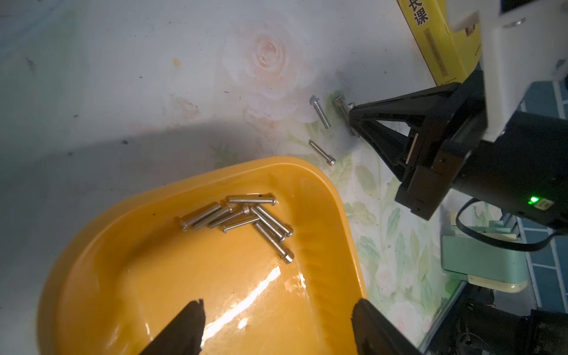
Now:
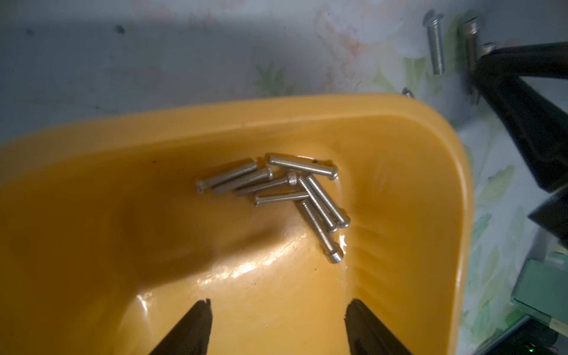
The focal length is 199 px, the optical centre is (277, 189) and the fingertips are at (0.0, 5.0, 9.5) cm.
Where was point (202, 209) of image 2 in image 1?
[187, 242]
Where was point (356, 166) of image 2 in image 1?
[286, 192]
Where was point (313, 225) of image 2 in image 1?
[267, 239]
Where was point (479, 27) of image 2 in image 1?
[343, 100]
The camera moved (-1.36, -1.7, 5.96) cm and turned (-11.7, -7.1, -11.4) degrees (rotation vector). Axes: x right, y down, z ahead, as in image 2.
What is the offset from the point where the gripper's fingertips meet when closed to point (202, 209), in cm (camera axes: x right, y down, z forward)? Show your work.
Match in image 1: (187, 242)
Lens distortion: small, but non-square pixels can throw off triangulation
Estimated depth ≈ 10.8 cm
Right of the camera = (x - centre x) · depth / focal length = (202 - 277) · 10.8 / 199 = -4.1 cm
Down from the camera = (y - centre y) · depth / focal length = (209 - 189) · 10.8 / 199 = 1.1 cm
Offset = (right, down, depth) - fingertips = (-4.1, 1.1, 10.8) - (0.0, 5.0, 9.5) = (-4.1, -3.9, 1.3) cm
Is that point where the fingertips would close? no
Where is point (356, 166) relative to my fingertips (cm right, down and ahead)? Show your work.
Match in image 1: (286, 192)
Lens distortion: small
Corrected for the turn = (286, 192) rotated by (11.7, 7.1, 11.4) degrees = (315, 155)
Disparity in x = 315 - 356 = -41 px
Pixels from centre = 315 - 277 = 38 px
Depth = (focal length · move right - pixels from centre · move ahead) / disparity = (199 · (-1.36) - 38 · 5.96) / (-41) = (-270.64 - 226.48) / (-41) = -497.12 / (-41) = 12.1 cm
Right of the camera = (x - centre x) · depth / focal length = (356 - 277) · 12.1 / 199 = 4.8 cm
Down from the camera = (y - centre y) · depth / focal length = (166 - 189) · 12.1 / 199 = -1.4 cm
Offset = (right, down, depth) - fingertips = (4.8, -1.4, 12.1) - (0.0, 5.0, 9.5) = (4.8, -6.4, 2.6) cm
Is that point where the fingertips would close? no
